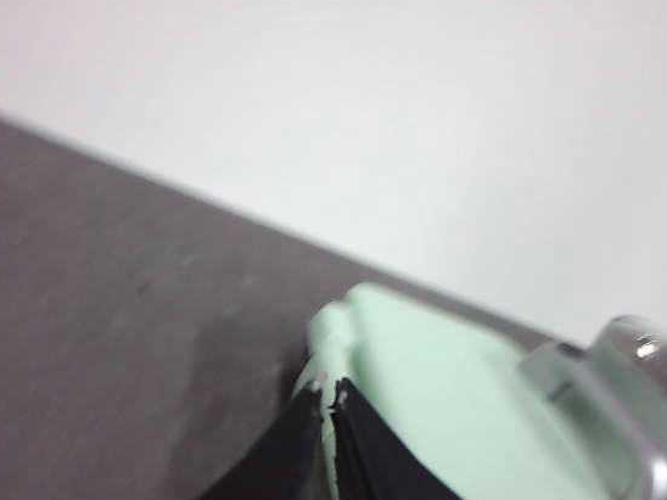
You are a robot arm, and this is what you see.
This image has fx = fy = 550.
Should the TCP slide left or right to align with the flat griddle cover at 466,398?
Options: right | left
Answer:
right
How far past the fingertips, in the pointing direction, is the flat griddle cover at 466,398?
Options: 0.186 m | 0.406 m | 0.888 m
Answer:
0.186 m
